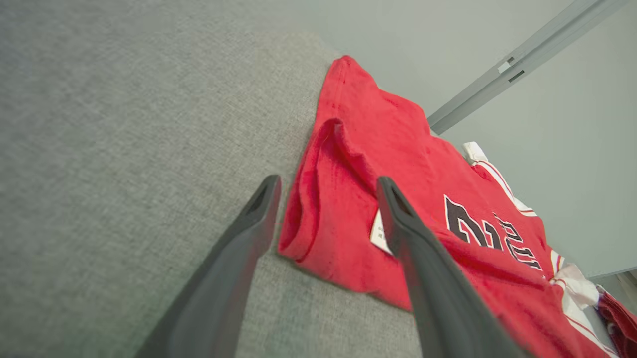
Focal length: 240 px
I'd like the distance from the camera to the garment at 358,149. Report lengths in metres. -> 0.156 metres from the camera.
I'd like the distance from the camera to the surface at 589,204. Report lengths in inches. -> Its depth is about 28.7 inches.
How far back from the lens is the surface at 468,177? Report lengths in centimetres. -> I'd say 27.0 centimetres.
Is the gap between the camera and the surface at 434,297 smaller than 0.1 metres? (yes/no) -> yes
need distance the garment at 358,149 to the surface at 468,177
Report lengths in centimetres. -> Close to 18.5 centimetres.
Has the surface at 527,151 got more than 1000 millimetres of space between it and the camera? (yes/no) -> no
